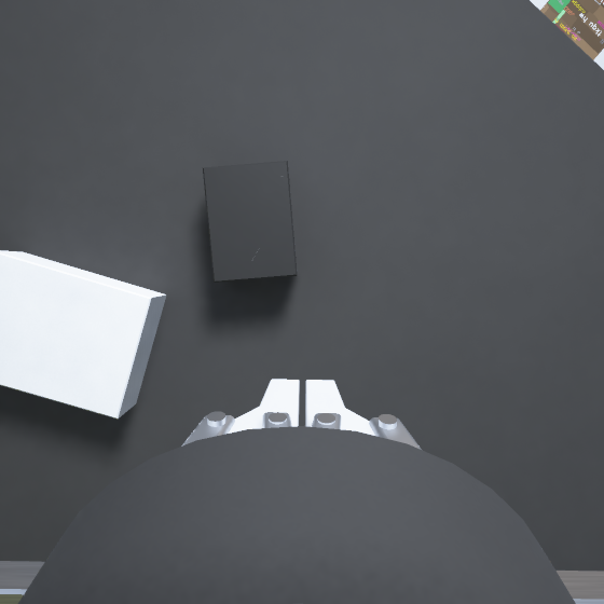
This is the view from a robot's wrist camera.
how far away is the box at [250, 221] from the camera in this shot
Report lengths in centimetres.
Approximately 24.7 cm
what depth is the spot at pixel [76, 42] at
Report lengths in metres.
Approximately 0.267 m
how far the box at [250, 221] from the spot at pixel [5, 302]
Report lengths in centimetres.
Approximately 14.4 cm
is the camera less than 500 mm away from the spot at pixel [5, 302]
Yes
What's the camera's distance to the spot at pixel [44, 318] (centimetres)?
Approximately 24.8 cm
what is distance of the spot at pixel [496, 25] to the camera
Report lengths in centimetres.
Approximately 26.8 cm
